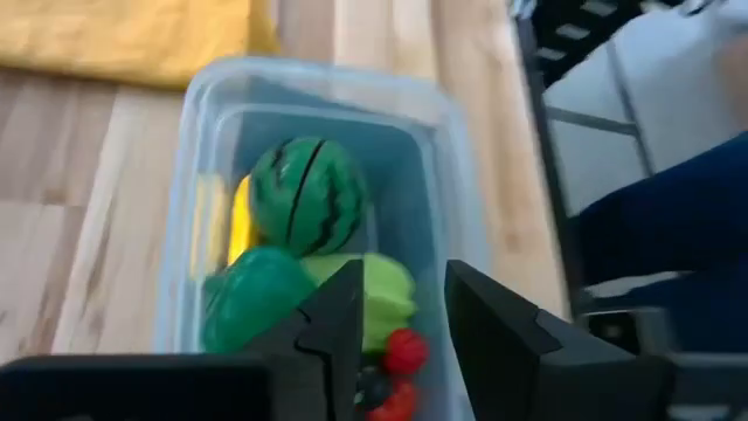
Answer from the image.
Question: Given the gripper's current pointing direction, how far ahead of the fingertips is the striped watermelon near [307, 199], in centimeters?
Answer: 7 centimeters

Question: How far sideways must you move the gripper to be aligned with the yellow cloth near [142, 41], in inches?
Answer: left by 6 inches

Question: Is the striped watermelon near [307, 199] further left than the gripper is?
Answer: yep

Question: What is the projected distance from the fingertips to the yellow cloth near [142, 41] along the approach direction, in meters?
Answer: 0.16 meters

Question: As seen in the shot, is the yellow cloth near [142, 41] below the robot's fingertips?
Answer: nope

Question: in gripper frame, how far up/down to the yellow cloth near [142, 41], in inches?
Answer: up by 3 inches

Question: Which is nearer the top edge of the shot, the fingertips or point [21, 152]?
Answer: point [21, 152]

